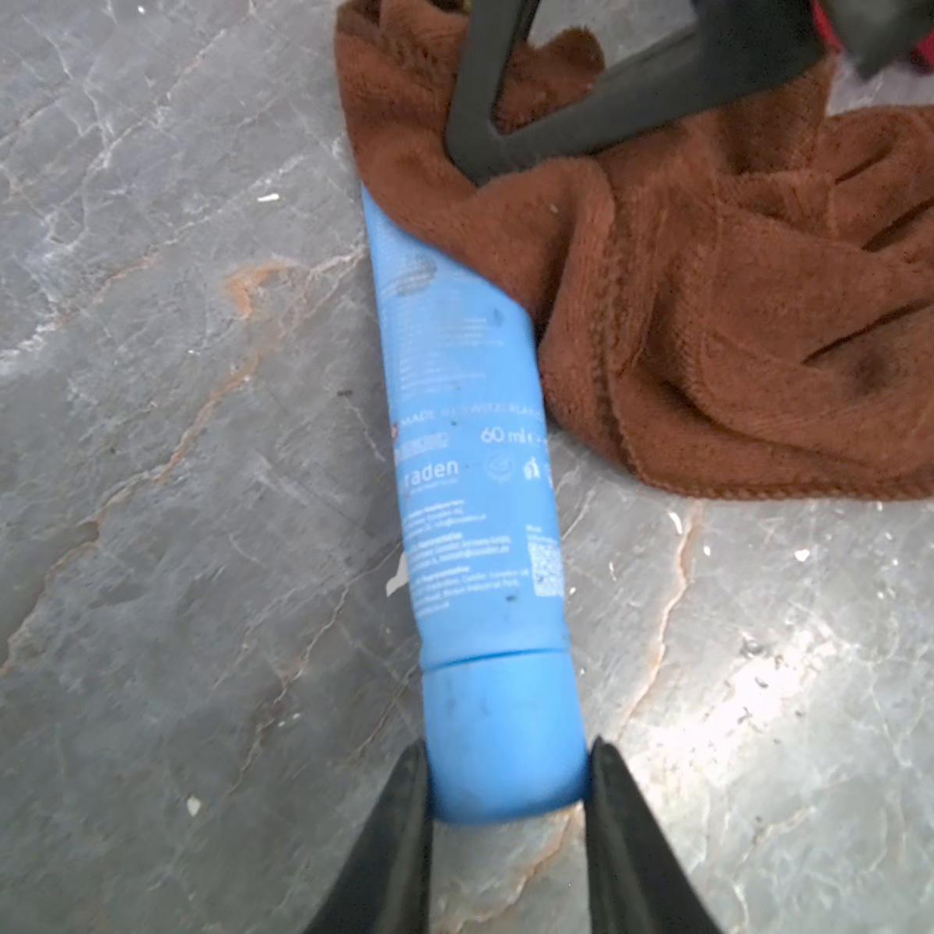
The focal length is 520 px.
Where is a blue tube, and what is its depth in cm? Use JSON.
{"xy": [503, 725], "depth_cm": 8.3}
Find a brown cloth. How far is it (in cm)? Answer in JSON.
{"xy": [862, 303], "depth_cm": 14.3}
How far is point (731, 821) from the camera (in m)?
0.124
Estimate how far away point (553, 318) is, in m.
0.120
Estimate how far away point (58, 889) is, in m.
0.110
